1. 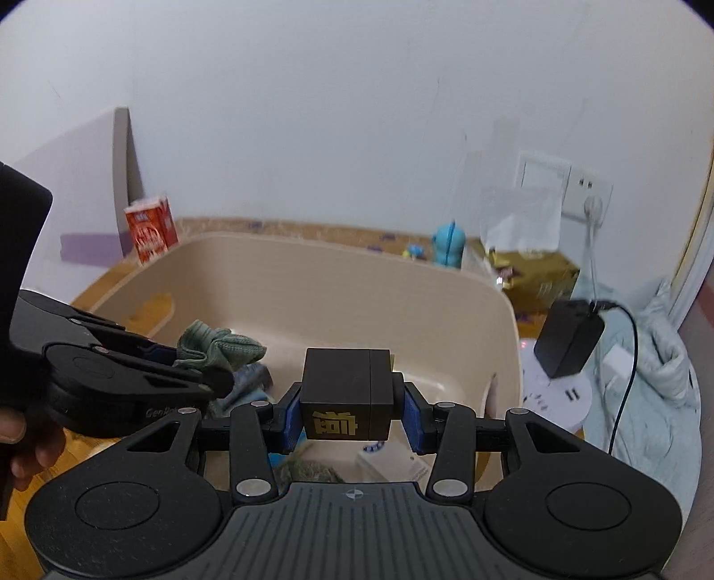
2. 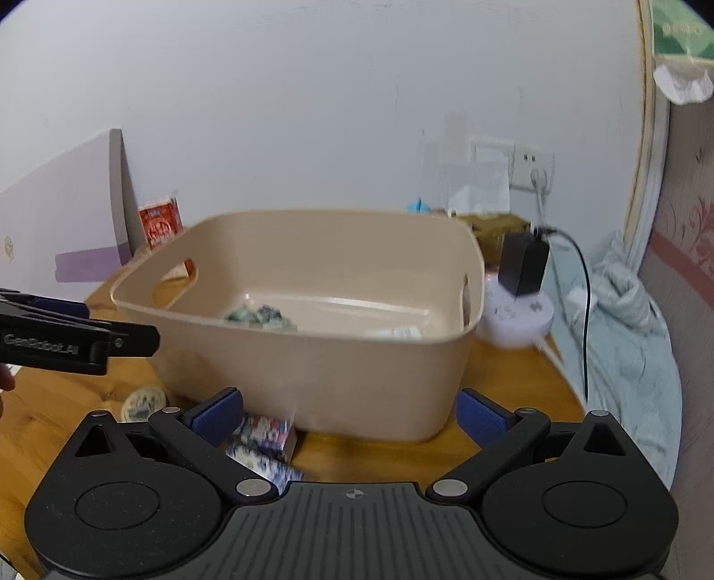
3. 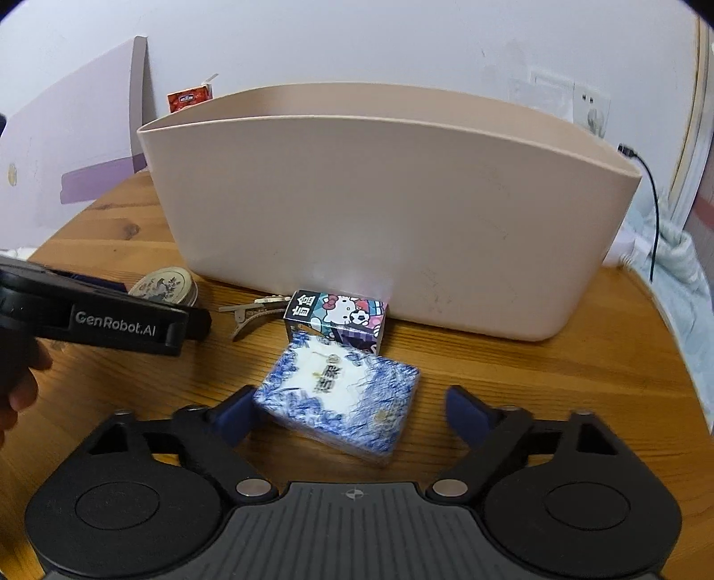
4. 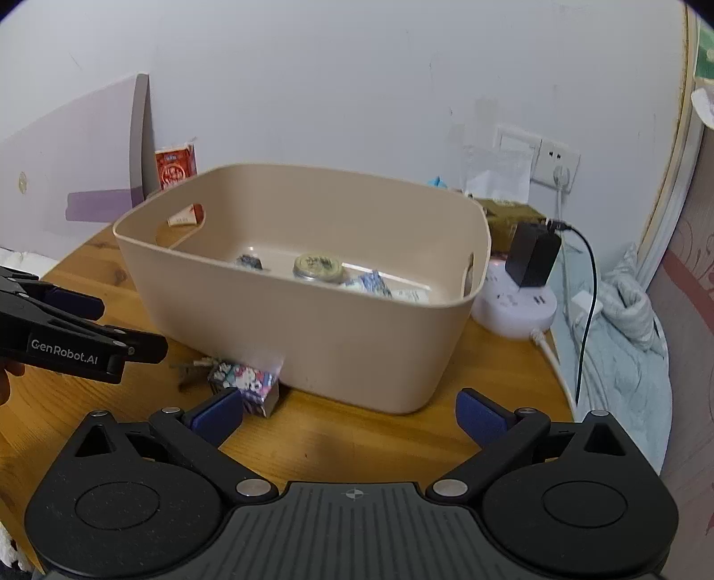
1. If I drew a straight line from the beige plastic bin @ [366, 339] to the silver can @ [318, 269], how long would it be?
18.2 centimeters
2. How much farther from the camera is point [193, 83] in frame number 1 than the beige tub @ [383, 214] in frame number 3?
32.6 centimeters
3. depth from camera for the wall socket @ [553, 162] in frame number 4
50.2 centimeters
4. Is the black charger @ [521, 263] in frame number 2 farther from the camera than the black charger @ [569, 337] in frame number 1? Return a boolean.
true
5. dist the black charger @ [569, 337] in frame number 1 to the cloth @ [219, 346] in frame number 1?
27.4 centimeters
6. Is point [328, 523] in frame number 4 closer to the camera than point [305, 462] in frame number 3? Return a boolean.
true
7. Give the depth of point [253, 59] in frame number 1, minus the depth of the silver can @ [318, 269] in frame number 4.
7.3 centimeters
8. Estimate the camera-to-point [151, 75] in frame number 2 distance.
49.4 centimeters
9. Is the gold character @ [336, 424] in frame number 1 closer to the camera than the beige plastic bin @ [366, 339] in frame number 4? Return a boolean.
true
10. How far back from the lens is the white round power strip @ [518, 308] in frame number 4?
31.6 centimeters
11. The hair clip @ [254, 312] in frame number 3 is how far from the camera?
19.3 centimeters
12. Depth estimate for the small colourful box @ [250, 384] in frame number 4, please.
23.5 centimeters
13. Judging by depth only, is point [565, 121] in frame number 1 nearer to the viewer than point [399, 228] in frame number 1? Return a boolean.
true
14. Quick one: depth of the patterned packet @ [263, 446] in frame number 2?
22.6 centimeters
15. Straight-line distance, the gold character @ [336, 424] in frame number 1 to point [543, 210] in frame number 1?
39.7 centimeters
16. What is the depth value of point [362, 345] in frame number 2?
17.3 centimeters
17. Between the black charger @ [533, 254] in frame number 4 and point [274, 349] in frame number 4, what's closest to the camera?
point [274, 349] in frame number 4
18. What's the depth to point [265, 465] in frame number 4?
21.0 centimeters
